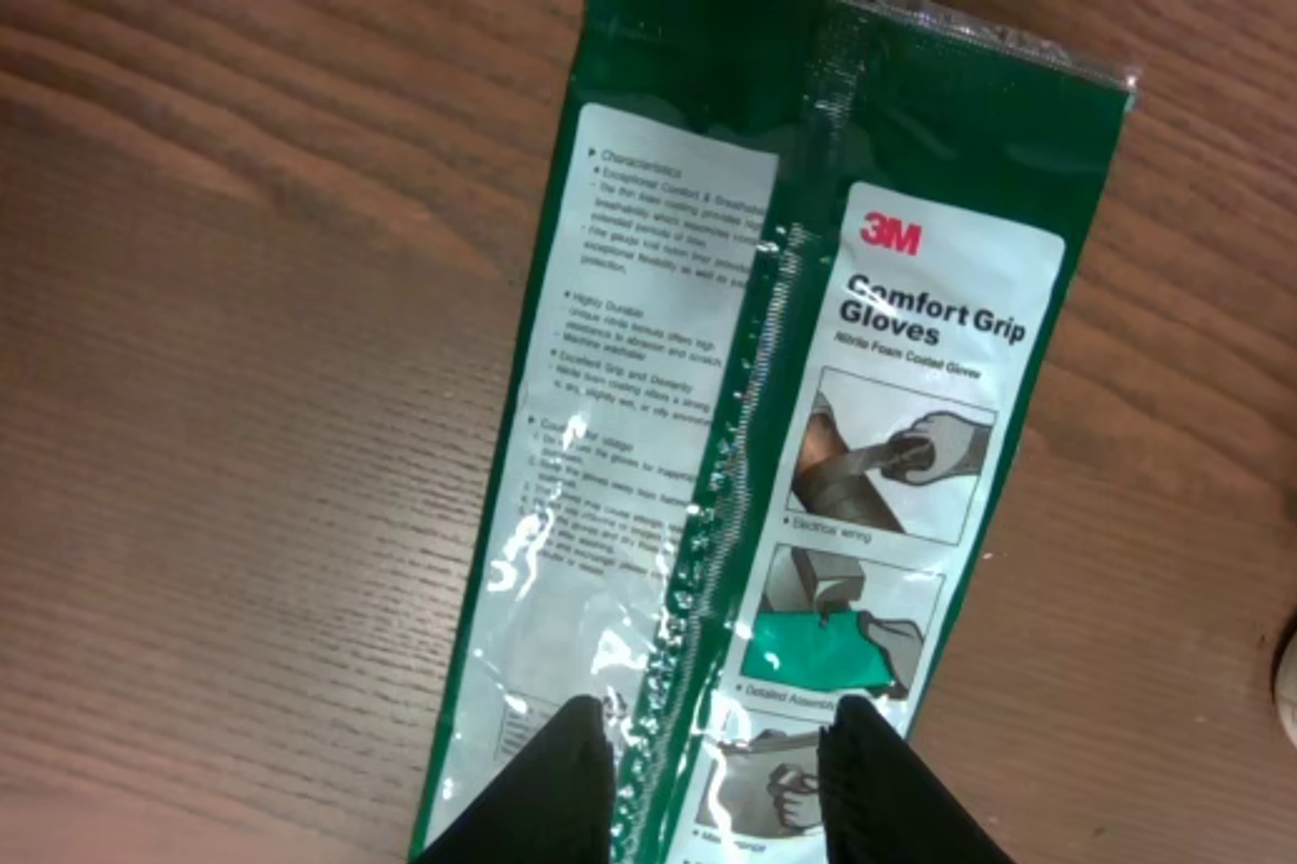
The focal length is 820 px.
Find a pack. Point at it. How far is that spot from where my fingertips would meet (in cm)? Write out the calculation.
Where the fingertips would meet: pixel (706, 739), depth ≈ 9.5 cm
Pack: pixel (835, 154), depth ≈ 20.4 cm
Ahead = object depth − fingertip depth = 20.4 − 9.5 = 10.9 cm
Right of the fingertips ≈ 3.1 cm
Down from the fingertips ≈ -10.8 cm
Distance = √(ahead² + right² + down²) = √(10.9² + 3.1² + (-10.8)²) = 15.7 cm
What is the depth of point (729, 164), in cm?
20.1
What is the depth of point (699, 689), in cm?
22.3
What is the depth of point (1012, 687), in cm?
25.4
